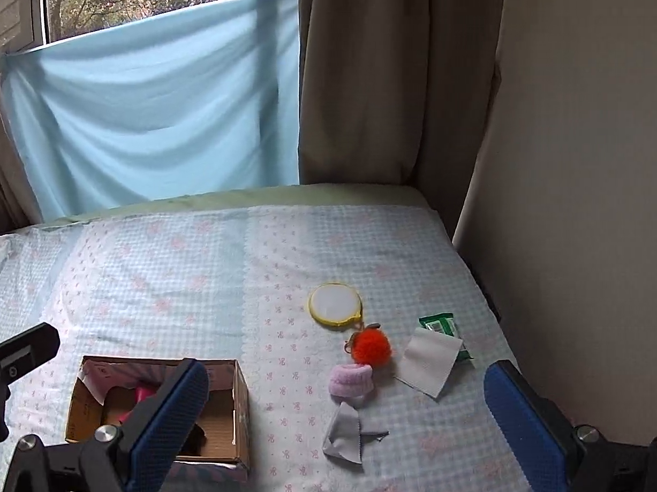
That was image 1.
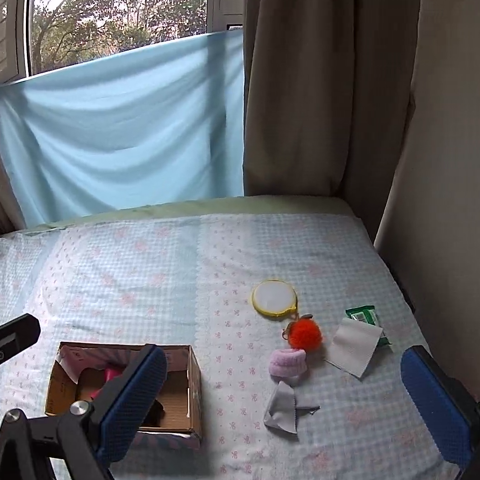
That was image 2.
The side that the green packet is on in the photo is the right.
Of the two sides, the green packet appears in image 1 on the right.
